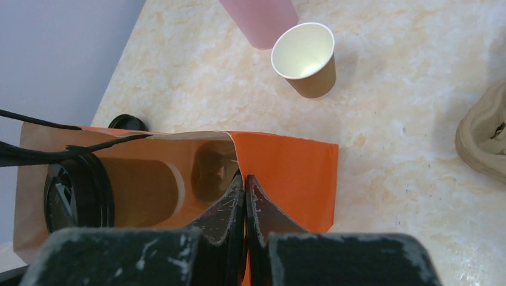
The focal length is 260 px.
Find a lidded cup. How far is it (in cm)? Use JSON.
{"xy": [77, 194], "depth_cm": 18.9}
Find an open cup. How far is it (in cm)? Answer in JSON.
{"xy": [304, 56], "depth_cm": 40.6}
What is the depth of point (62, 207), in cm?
20.4
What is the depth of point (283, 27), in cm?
46.0
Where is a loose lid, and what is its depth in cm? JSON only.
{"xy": [126, 123], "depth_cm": 57.4}
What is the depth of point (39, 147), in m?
0.212
